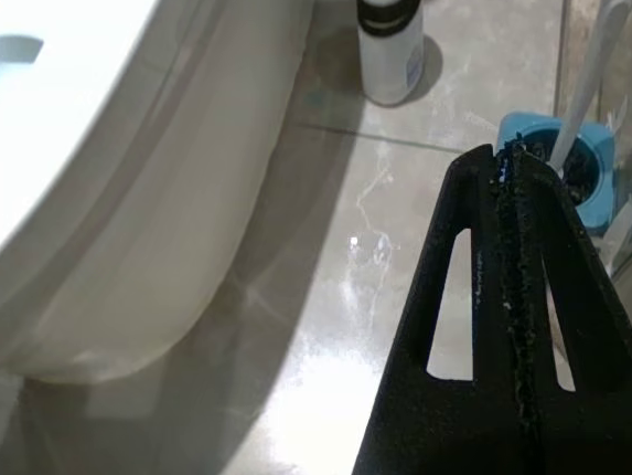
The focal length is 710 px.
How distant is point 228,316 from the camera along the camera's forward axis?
0.703m

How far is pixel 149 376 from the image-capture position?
69.8 centimetres

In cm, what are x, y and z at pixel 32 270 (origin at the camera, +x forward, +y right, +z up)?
(35.8, -13.1, -1.4)

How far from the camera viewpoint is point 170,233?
1.985ft

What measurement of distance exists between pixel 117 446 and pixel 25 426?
91 millimetres

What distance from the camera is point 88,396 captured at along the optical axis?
70.2 cm

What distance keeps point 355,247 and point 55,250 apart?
0.379m

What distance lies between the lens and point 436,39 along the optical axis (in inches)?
30.91

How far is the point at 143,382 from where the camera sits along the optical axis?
0.697 metres

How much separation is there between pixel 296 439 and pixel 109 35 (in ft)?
1.369

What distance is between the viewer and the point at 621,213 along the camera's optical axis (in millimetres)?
499

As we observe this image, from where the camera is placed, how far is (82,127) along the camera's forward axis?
34.5cm

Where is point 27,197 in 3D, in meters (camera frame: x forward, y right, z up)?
(0.334, -0.125, 0.019)

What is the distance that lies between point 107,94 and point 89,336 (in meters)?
0.281

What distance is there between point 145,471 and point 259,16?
0.417m

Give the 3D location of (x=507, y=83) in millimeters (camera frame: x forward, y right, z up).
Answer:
(768, 214, 174)

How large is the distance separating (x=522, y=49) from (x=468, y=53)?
64 mm

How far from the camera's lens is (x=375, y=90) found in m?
0.737
